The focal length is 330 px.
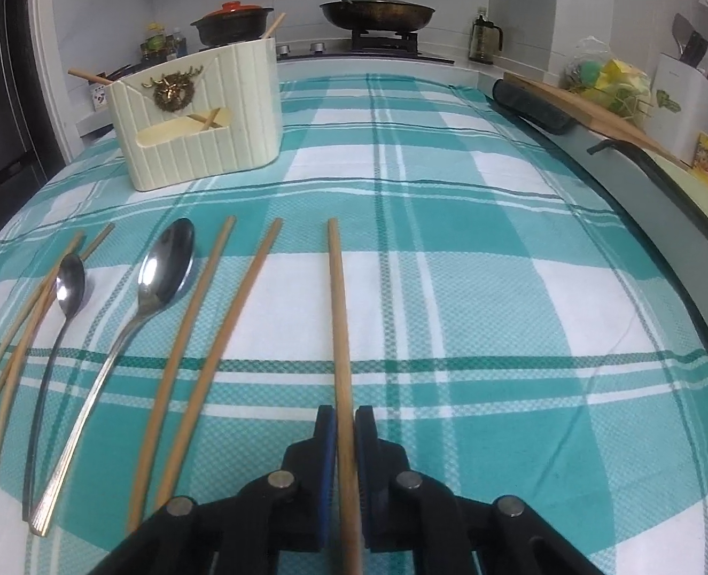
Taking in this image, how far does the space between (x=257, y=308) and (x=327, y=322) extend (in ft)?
0.125

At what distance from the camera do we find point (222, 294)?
173mm

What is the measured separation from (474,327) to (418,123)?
0.334 meters

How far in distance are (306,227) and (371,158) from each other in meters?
0.127

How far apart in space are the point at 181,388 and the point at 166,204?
192 mm

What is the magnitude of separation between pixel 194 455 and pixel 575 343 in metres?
0.193

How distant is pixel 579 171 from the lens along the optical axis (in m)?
0.329

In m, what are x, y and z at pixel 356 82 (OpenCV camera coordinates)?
(0.008, -0.438, 0.598)

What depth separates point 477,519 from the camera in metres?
0.055

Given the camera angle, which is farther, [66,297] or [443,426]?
[66,297]

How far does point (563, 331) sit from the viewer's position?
15.3 centimetres

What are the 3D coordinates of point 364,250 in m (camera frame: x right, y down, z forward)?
(0.006, -0.022, 0.197)

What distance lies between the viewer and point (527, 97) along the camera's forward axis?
40.4 centimetres

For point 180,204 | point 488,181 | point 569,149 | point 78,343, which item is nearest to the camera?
point 78,343

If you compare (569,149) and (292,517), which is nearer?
(292,517)

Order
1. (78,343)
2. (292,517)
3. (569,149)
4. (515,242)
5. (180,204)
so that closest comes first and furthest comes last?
1. (292,517)
2. (78,343)
3. (515,242)
4. (180,204)
5. (569,149)

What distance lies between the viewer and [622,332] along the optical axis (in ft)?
0.496

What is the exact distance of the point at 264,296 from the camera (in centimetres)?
17.1

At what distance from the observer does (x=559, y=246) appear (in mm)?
208

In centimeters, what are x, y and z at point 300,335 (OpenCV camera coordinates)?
(-2.5, 2.3, 15.3)

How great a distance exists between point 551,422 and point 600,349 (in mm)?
63

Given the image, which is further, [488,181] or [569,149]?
[569,149]

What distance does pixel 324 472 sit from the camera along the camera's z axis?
0.068m
